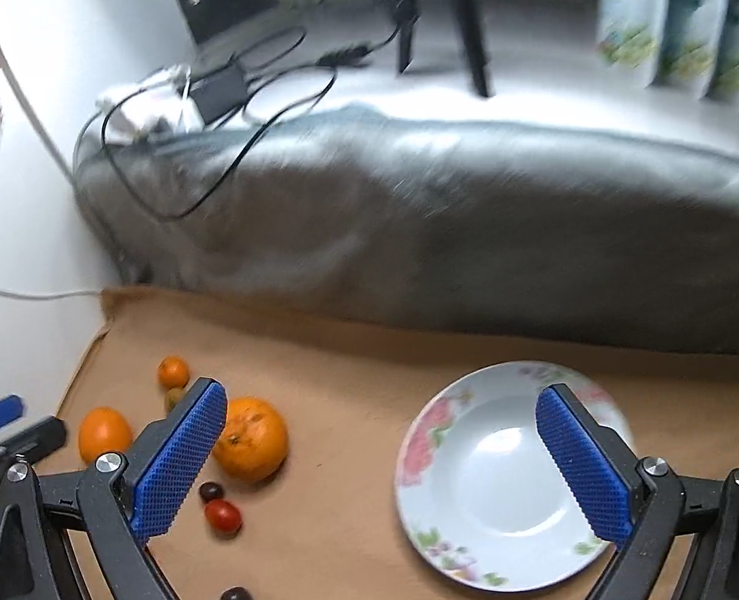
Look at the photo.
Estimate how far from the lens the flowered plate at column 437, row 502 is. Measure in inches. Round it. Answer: 10
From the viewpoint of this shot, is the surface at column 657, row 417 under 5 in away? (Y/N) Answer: N
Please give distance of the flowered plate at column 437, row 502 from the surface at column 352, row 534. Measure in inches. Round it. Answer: 3
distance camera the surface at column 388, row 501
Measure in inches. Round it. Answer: 10
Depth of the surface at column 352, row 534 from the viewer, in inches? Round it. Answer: 10
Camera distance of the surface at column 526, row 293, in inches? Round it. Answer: 10
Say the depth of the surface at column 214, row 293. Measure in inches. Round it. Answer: 15
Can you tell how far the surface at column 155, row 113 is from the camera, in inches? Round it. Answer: 11
